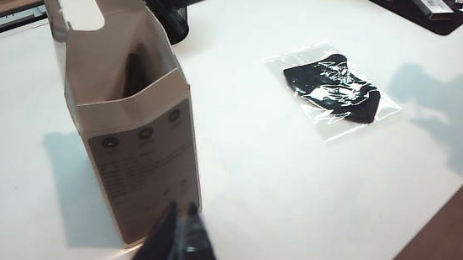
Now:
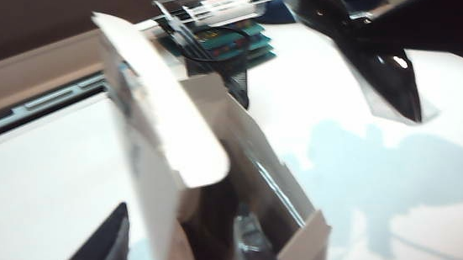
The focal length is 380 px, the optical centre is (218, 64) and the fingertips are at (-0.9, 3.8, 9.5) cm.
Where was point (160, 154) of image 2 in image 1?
[59, 16]
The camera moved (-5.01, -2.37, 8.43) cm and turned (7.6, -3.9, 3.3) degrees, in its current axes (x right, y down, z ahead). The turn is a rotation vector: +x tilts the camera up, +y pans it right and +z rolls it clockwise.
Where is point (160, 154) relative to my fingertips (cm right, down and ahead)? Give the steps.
Same point in image 1: (59, 16)
Lens distortion: small
Without the rotation = (59, 16) rotated by (-7.6, 3.9, -3.3) degrees = (89, 75)
Parallax in y = 75 − 154 = -79 px
Pixels from centre = 75 − 64 = 11 px
Depth = (focal length × move down − pixels from centre × move ahead) ÷ parallax = (380 × (-2.37) − 11 × 8.43) ÷ (-79) = (-900.6 − 92.73) ÷ (-79) = -993.33 ÷ (-79) = 12.6 cm
Right of the camera = (x − centre x) × depth ÷ focal length = (160 − 218) × 12.6 ÷ 380 = -1.9 cm
Down from the camera = (y − centre y) × depth ÷ focal length = (154 − 64) × 12.6 ÷ 380 = 3.0 cm
From the fingertips = (right, down, depth) − fingertips = (-1.9, 3.0, 12.6) − (-0.9, 3.8, 9.5) = (-1.0, -0.8, 3.1) cm
Between the fingers? no
